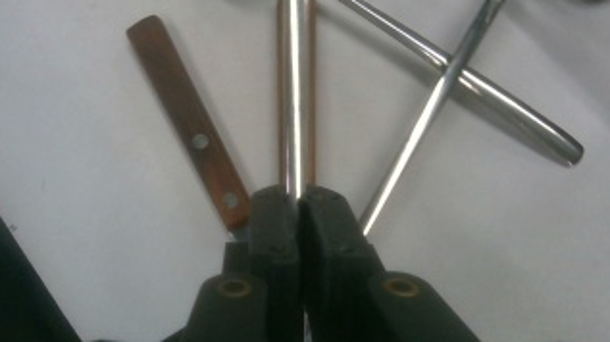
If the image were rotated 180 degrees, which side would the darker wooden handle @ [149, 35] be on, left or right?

right

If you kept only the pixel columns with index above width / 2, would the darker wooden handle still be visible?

no

